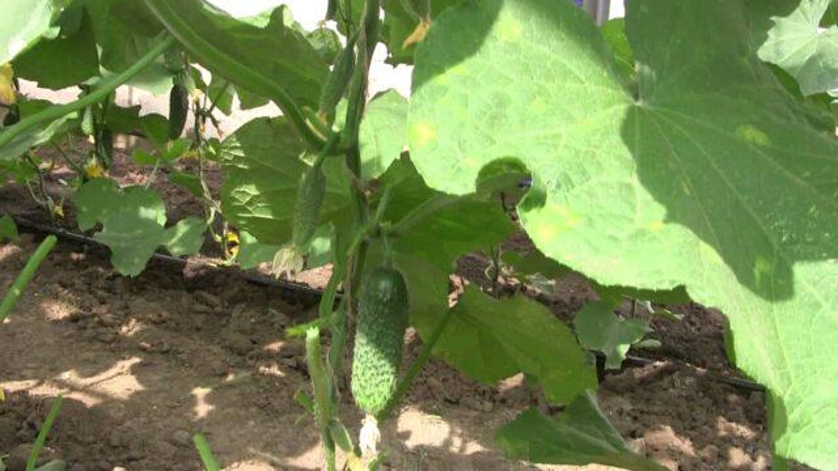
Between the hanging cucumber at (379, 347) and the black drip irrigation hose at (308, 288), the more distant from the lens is the black drip irrigation hose.
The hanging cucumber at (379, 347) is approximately 0.03 meters in width.
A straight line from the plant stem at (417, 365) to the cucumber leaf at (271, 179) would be 0.18 meters long.
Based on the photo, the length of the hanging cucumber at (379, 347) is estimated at 0.12 meters.
